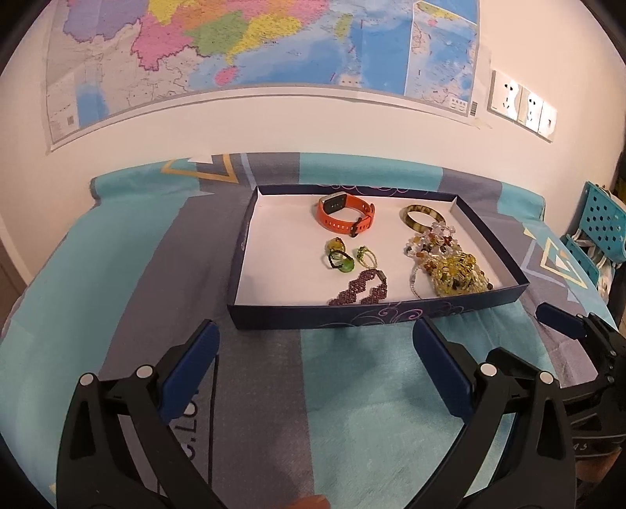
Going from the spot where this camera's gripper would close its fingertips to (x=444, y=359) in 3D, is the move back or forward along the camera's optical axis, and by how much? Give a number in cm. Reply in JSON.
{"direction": "back", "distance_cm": 5.4}

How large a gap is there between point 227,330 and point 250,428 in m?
0.08

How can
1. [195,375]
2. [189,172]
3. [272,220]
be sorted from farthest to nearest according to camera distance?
[189,172], [272,220], [195,375]

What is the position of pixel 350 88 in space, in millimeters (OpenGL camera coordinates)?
(53, 247, -299)

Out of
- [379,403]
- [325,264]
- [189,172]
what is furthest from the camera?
[189,172]

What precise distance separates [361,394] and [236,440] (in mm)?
89

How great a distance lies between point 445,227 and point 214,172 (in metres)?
0.35

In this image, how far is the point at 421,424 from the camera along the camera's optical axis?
0.397 ft

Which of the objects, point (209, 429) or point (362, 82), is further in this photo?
point (362, 82)

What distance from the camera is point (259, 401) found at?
0.439 feet

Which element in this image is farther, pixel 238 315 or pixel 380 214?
pixel 380 214

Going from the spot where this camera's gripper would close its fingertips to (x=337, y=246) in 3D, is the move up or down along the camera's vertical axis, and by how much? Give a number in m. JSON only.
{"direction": "up", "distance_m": 0.040}

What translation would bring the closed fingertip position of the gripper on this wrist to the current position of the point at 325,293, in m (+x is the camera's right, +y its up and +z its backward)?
(0.010, -0.001, -0.076)

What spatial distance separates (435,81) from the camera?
0.927ft

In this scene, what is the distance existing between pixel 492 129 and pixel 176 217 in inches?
22.28

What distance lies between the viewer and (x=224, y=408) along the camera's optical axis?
126 millimetres

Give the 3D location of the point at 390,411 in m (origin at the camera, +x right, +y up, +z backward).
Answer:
(0.051, -0.107, -0.131)

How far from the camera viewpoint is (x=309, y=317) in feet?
0.55

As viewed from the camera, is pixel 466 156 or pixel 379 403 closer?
pixel 379 403

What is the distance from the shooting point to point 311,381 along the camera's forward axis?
148 mm

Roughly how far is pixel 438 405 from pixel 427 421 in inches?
0.58

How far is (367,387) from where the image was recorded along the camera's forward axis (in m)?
0.14

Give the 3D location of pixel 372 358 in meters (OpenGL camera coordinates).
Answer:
(0.043, -0.078, -0.163)

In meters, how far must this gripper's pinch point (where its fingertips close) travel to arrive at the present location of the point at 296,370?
0.06

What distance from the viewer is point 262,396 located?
0.448 ft

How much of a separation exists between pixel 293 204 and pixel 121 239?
0.24 meters

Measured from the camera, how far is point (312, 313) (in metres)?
0.16
